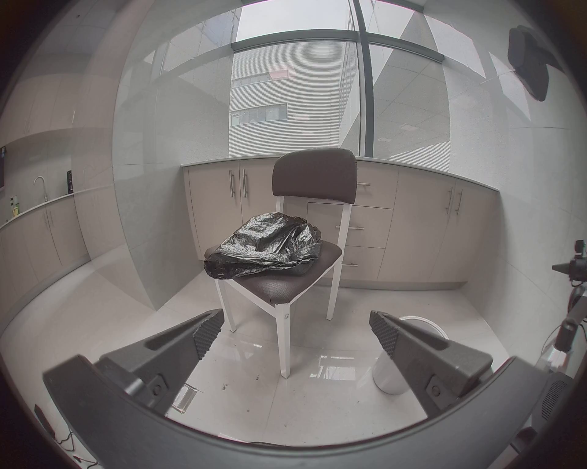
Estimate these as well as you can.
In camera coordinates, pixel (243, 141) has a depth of 1.20 meters.
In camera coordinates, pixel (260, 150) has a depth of 1.21 meters.
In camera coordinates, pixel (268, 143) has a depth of 1.17 meters.
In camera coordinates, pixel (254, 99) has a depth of 1.05 meters.
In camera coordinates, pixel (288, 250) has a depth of 0.49 meters.
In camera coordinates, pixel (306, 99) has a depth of 0.99 meters.
